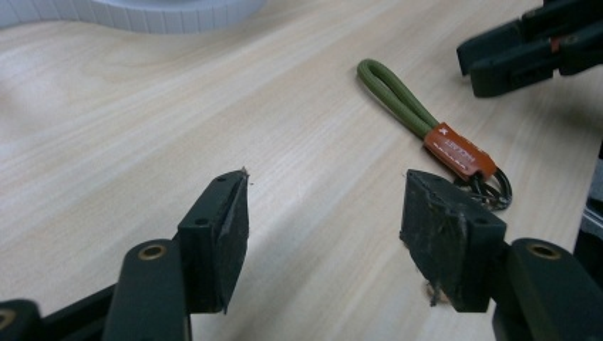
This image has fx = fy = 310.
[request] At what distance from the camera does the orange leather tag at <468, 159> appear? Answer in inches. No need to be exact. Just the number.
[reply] 7
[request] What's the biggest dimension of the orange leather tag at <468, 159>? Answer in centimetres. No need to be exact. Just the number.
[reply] 4
